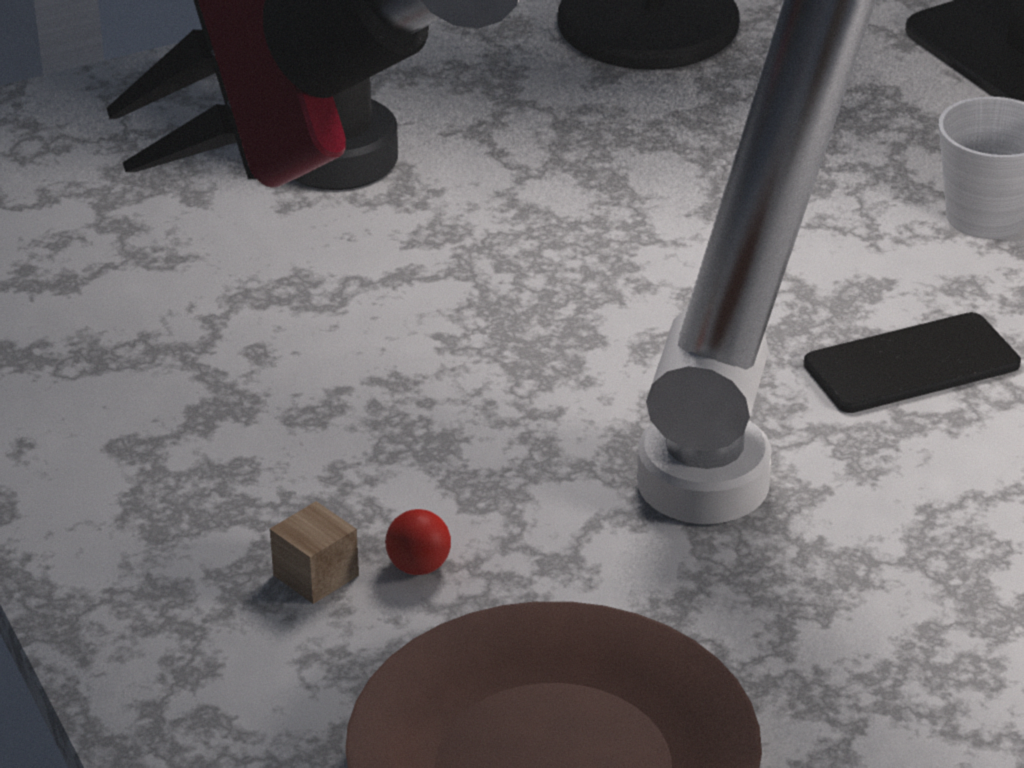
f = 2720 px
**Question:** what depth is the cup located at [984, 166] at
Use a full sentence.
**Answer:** The z-distance from the camera to the cup located at [984, 166] is 198 cm.

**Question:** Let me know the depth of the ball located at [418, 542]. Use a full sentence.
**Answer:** The distance between the lens and the ball located at [418, 542] is 170 cm.

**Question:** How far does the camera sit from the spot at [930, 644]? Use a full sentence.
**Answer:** Looking through the camera, the spot at [930, 644] is about 168 cm away.

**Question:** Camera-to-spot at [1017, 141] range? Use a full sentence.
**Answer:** The camera depth at the spot at [1017, 141] is 205 cm.

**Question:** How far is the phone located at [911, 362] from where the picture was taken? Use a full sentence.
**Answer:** The z-distance from the camera to the phone located at [911, 362] is 190 cm.

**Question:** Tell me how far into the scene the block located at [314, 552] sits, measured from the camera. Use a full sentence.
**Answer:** Along the camera's viewing axis, the block located at [314, 552] is 169 cm out.

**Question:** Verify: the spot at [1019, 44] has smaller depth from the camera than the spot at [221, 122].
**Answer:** No

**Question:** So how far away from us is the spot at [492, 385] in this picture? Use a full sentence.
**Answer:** The range from the camera to the spot at [492, 385] is 189 cm.

